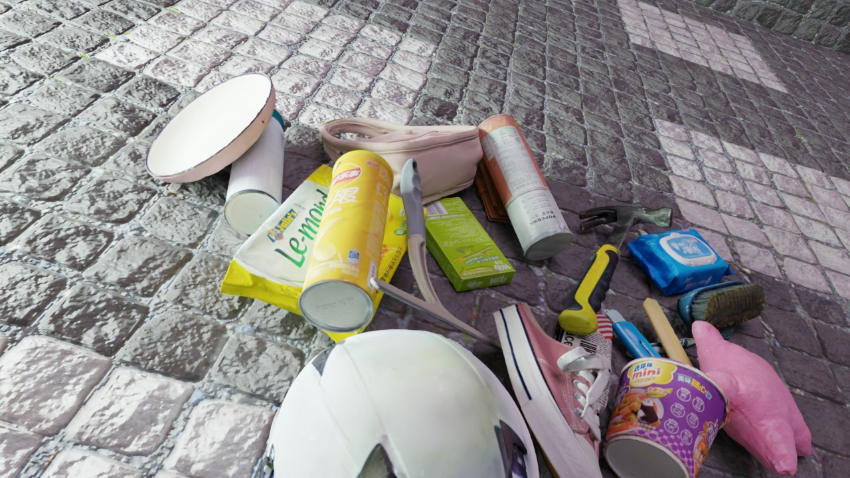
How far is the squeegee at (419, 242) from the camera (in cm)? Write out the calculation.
Edges: (409, 159), (494, 348)
Physical size parallel to the image plane: about 23.3 cm
Size in the image = sqrt((494 - 409)^2 + (348 - 159)^2) = 207 px
Focal length: about 610 px
Depth = focal length * physical size / size in the image = 610 * 23.3 / 207 = 68.7 cm
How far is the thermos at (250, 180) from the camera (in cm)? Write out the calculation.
Edges: (274, 111), (251, 234)
Physical size parallel to the image plane: about 16.5 cm
Size in the image = sqrt((274 - 251)^2 + (234 - 111)^2) = 125 px
Depth = focal length * physical size / size in the image = 610 * 16.5 / 125 = 80.5 cm
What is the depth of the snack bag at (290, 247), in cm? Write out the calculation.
Edges: (330, 166), (270, 304)
Physical size parallel to the image plane: about 17.5 cm
Size in the image = sqrt((330 - 270)^2 + (304 - 166)^2) = 150 px
Depth = focal length * physical size / size in the image = 610 * 17.5 / 150 = 71.2 cm
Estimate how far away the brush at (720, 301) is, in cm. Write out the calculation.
Edges: (679, 315), (764, 295)
Physical size parallel to the image plane: about 11.9 cm
Size in the image = sqrt((764 - 679)^2 + (315 - 295)^2) = 87 px
Depth = focal length * physical size / size in the image = 610 * 11.9 / 87 = 83.4 cm
